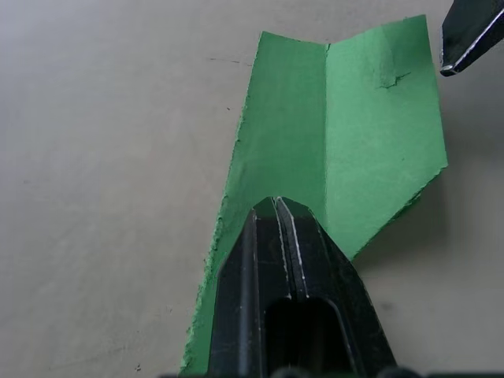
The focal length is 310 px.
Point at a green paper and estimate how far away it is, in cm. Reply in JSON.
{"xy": [340, 134], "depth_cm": 12.2}
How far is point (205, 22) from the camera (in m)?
0.16
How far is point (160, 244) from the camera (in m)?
0.09
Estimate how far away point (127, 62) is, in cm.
13.5
